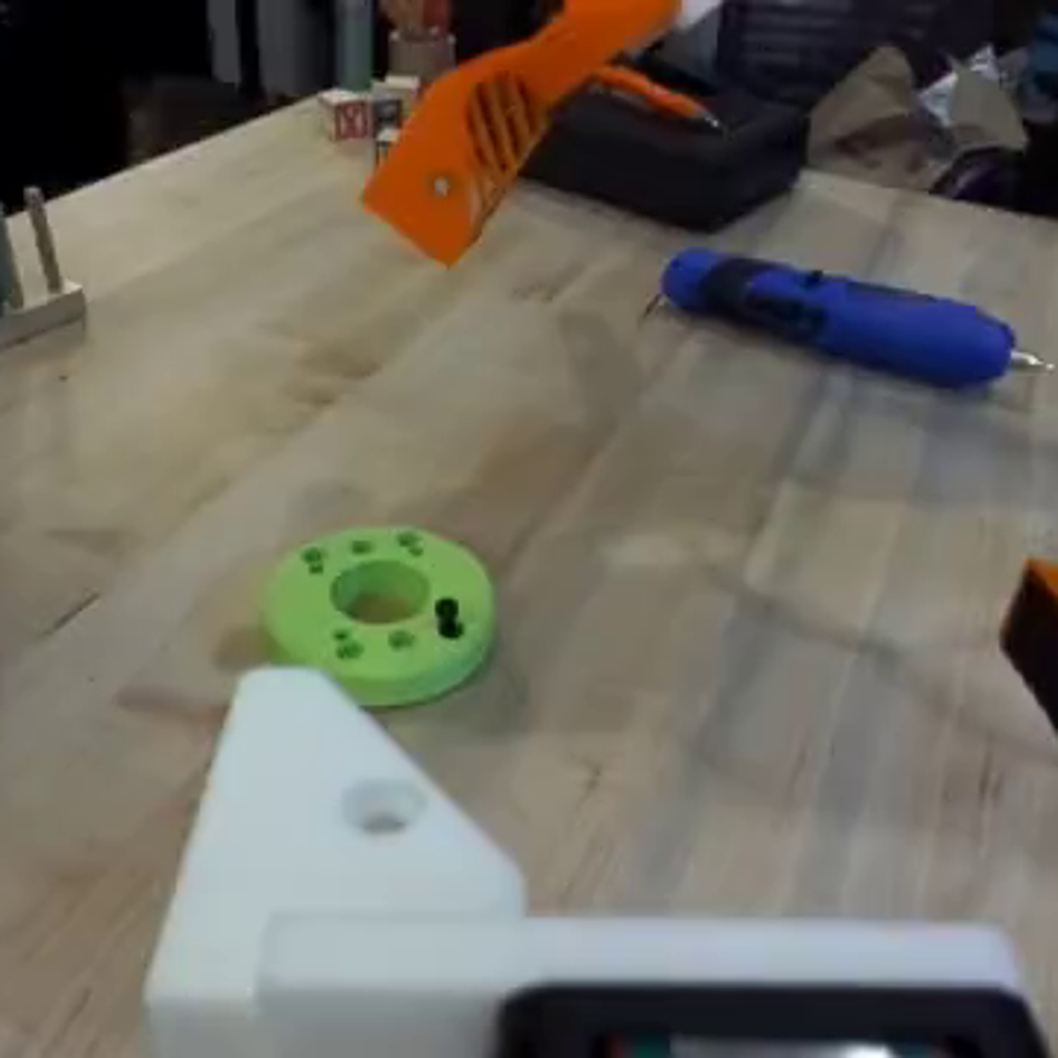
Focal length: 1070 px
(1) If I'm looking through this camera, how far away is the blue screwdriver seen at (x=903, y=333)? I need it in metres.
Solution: about 0.610 m
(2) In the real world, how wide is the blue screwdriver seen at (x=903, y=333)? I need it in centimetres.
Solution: about 4.5 cm
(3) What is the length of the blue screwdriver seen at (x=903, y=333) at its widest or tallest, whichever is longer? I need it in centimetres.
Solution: about 24.2 cm
